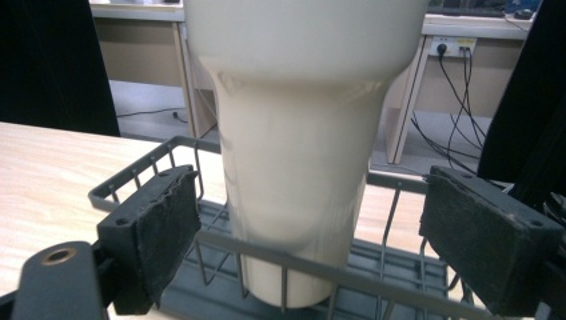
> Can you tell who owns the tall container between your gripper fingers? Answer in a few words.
No, I can't tell.
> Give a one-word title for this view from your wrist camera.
Tumbler
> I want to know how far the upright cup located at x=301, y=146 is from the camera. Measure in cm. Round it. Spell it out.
Eleven centimetres.
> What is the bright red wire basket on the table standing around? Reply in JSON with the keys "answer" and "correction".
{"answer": "a cream-colored tumbler", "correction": "the wire basket is dark gray, not bright red"}
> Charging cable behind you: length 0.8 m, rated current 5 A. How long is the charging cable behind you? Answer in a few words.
0.8 m
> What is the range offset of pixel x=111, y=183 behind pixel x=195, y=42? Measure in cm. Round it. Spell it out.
Nine centimetres.
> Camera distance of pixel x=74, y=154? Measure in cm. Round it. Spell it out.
Forty-two centimetres.
